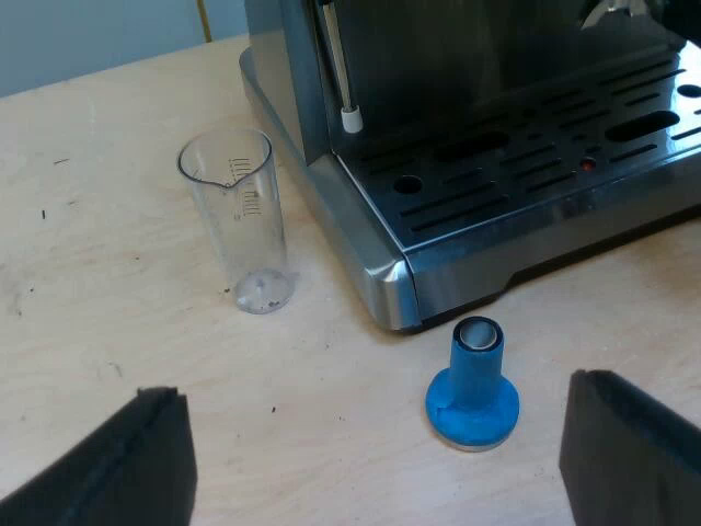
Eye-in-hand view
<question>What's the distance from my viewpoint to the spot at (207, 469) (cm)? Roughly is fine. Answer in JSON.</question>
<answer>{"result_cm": 36}</answer>
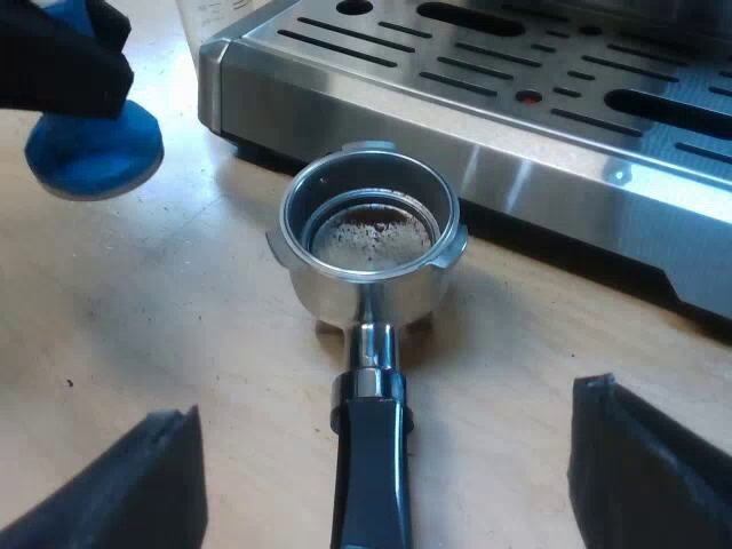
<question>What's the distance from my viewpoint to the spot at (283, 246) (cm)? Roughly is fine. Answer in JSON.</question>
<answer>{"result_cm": 22}</answer>
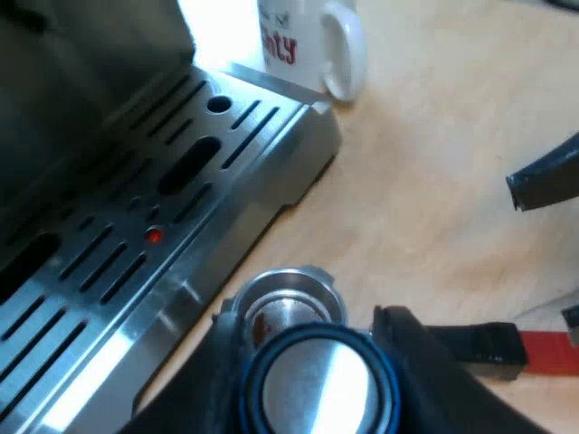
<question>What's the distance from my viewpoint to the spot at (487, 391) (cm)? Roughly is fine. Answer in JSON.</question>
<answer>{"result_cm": 8}</answer>
